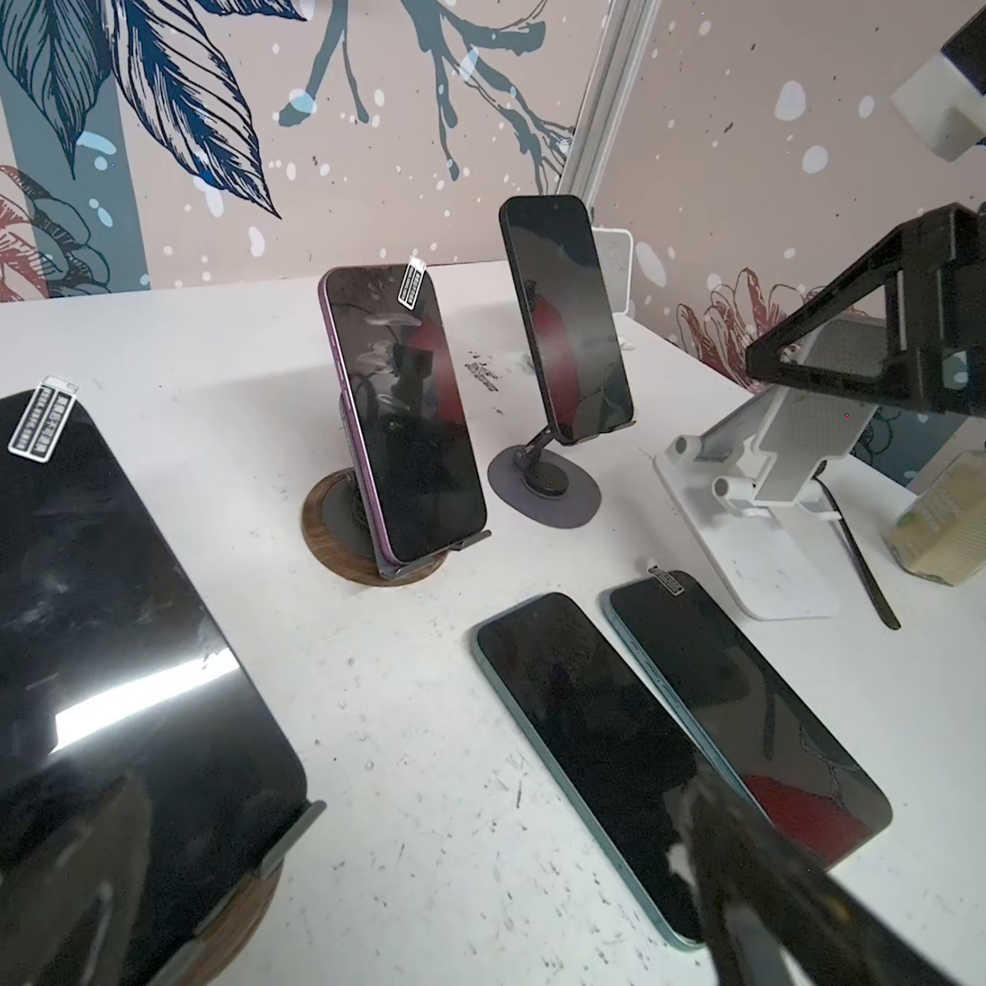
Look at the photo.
Input: In Hebrew reading order, which of the purple phone near (417,474) or the dark phone near (752,724) would be read last?
Output: the purple phone
Input: Which way, left or right, should you tell someone standing in front of the camera and facing it to turn so the dark phone near (752,724) is straight ahead?
Output: left
Input: Which of the purple phone near (417,474) or the dark phone near (752,724) has the larger y coordinate if y increases downward in the image?
Output: the dark phone
